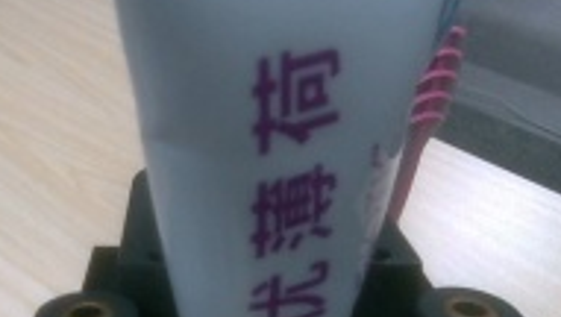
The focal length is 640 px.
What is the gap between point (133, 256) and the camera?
7.9 cm

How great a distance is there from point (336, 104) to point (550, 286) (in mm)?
314

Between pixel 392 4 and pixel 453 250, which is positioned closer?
pixel 392 4

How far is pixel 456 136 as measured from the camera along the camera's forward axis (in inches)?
63.78

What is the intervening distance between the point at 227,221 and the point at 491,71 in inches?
75.52

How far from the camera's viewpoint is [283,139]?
0.051 m

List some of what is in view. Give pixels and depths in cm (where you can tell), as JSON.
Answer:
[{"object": "white tube", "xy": [298, 110], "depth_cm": 4.9}, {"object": "pink toothbrush", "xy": [427, 110]}]

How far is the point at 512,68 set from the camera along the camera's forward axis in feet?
6.232

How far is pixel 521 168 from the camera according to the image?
1.557 m

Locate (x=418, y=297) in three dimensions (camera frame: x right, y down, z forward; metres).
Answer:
(0.016, 0.017, 0.079)

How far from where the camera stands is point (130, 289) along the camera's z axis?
0.076 m

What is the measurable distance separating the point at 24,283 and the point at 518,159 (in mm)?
1459

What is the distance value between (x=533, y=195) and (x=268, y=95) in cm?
36.3

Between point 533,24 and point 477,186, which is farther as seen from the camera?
point 533,24

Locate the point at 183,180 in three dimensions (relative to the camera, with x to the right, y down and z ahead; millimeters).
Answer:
(-8, 2, 54)

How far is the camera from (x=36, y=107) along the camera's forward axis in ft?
1.255

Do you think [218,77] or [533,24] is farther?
[533,24]

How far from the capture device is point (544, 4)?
7.358 ft
